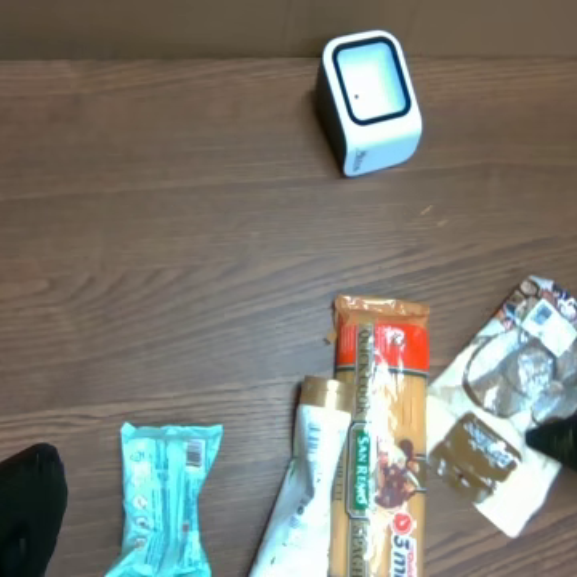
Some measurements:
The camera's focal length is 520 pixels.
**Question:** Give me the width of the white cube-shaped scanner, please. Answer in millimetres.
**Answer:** 101

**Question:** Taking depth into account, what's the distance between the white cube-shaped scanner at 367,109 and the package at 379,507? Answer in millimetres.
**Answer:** 380

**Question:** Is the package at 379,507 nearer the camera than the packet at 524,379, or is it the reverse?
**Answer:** package

